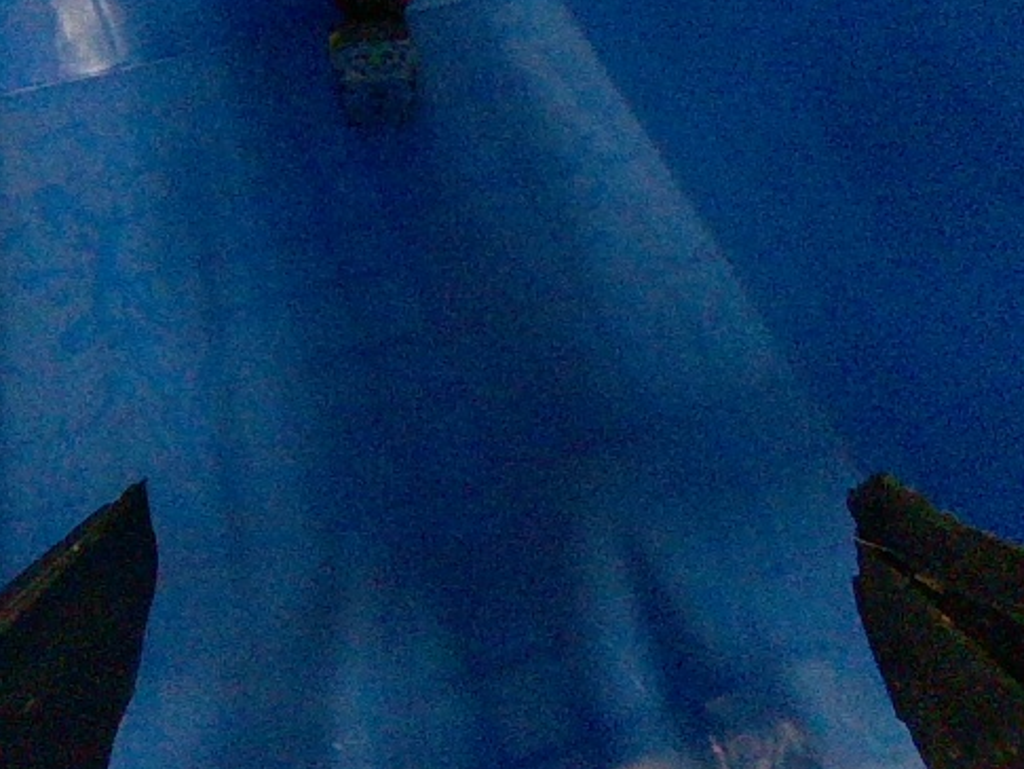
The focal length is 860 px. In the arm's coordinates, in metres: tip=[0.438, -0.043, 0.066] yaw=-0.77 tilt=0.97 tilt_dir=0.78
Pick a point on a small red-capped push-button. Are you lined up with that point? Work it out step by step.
Small red-capped push-button: at (372, 11)
Spot straight below the gripper: (441, 667)
Offset right in the image ≈ -0.024 m
Offset up in the image ≈ 0.296 m
Image right, in the arm's axes = (cos(yaw), sin(yaw)) = (cos(-0.77), sin(-0.77)) = (0.718, -0.696)
Image up, in the arm's axes = (-sin(yaw), cos(yaw)) = (0.696, 0.718)
Move = offset right · image right + offset up · image up = -0.024 · (0.718, -0.696) + 0.296 · (0.696, 0.718) = (0.189, 0.229) m
New position = tip + move = (0.438, -0.043) + (0.189, 0.229) = (0.627, 0.186) m
Distance to move = √(0.189² + 0.229²) = 0.297 m
Lined up (within 0.02 m)? 0.297 ≥ 0.02, so no
